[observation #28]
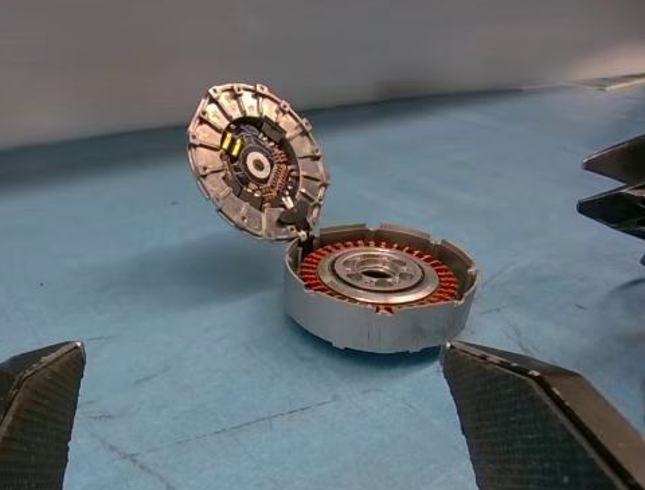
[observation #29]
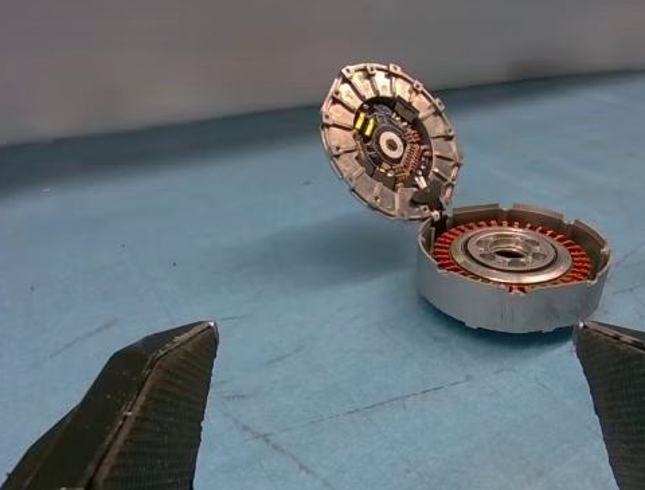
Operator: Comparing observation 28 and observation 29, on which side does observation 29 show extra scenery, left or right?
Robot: left
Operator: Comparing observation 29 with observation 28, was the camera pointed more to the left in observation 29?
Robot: yes
